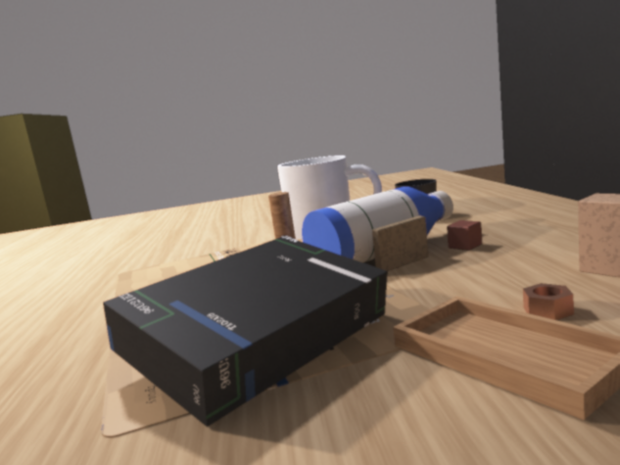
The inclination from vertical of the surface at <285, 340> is 11 degrees.
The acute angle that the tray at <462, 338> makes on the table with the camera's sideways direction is 53 degrees.
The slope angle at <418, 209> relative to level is 69 degrees.
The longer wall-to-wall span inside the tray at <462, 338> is 0.10 metres.
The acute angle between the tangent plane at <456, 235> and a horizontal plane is 90 degrees.
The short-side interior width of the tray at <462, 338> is 0.05 metres.
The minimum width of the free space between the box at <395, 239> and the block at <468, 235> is 0.03 metres.
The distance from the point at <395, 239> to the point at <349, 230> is 0.04 metres.
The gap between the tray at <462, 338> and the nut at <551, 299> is 0.02 metres.
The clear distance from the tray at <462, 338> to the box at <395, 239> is 0.11 metres.
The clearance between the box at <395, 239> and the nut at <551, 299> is 0.13 metres.
